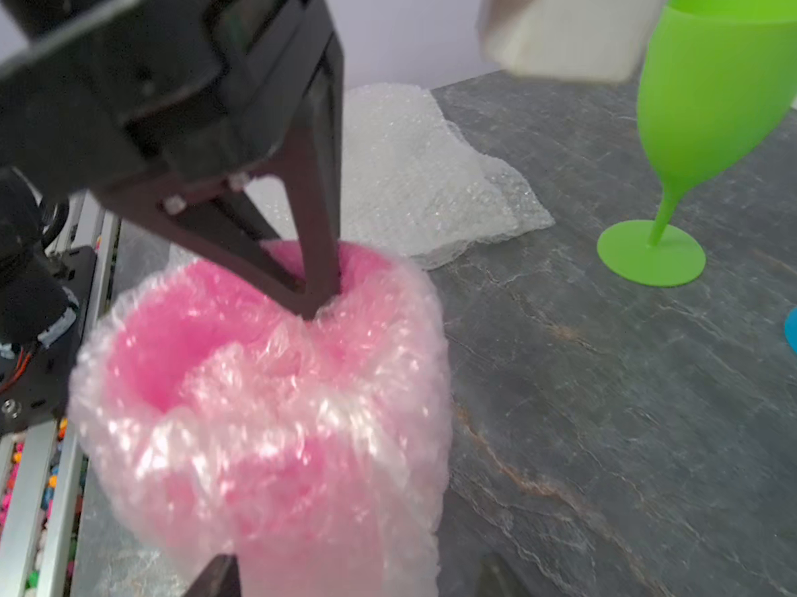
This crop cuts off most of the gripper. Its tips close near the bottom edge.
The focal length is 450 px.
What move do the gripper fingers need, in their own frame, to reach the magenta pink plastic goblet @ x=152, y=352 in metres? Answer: Left: 0.058 m; up: 0.024 m; forward: 0.050 m.
